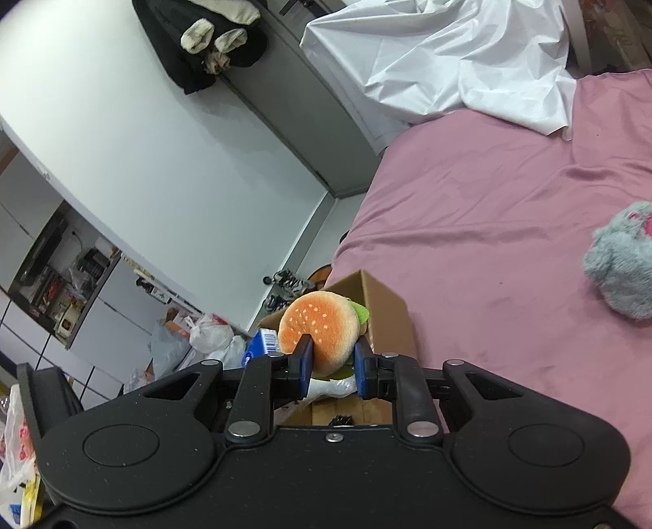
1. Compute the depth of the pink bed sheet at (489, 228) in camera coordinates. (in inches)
Roughly 12.0 in.
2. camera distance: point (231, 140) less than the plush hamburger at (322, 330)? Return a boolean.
false
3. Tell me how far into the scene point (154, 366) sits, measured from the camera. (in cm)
It's roughly 165.8 cm from the lens.
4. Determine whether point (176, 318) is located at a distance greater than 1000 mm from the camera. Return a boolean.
true
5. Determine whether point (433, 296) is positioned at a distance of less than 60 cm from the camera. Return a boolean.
true
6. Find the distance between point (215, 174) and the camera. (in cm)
Close to 122.3 cm.
